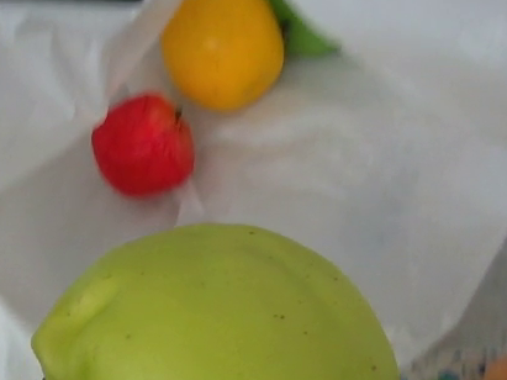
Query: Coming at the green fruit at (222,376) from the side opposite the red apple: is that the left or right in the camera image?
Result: right
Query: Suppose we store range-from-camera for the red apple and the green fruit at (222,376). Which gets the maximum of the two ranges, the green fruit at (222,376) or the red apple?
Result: the red apple
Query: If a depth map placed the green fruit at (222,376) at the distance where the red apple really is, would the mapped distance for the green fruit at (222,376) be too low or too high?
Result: too high
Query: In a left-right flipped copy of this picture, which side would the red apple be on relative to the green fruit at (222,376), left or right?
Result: right
